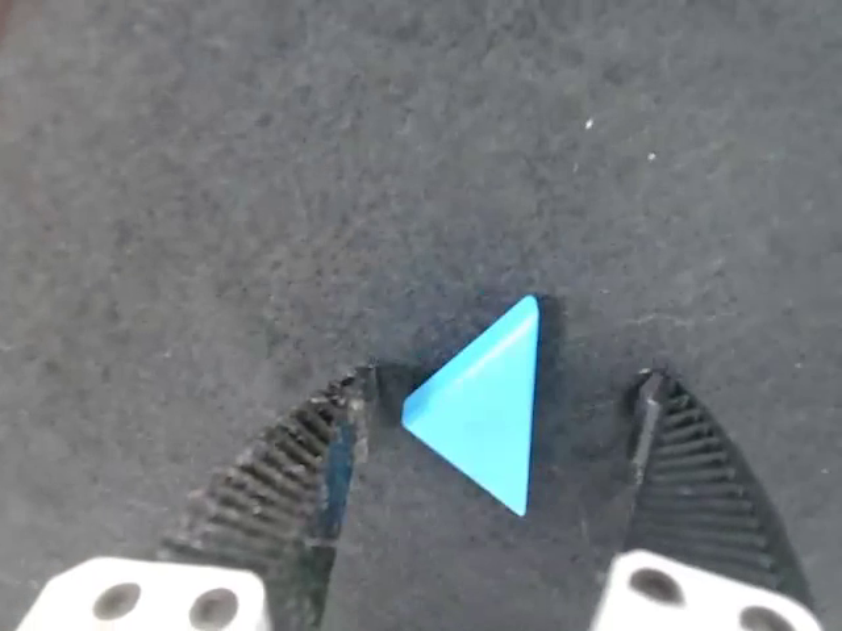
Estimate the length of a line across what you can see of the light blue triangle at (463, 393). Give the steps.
True size ≈ 2.3 cm
Edge pixels: (419, 385), (535, 407)
Size in pixels = sqrt((535 - 419)^2 + (407 - 385)^2) = 118 px
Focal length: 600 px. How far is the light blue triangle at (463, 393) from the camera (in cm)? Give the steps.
Depth = focal length * true size / size in pixels = 600 * 2.3 / 118 = 11.7 cm
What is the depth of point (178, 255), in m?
0.112
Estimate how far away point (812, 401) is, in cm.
12.0
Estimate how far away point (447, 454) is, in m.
0.122
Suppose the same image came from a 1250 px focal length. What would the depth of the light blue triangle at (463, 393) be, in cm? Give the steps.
Depth = focal length * true size / size in pixels = 1250 * 2.3 / 118 = 24.4 cm
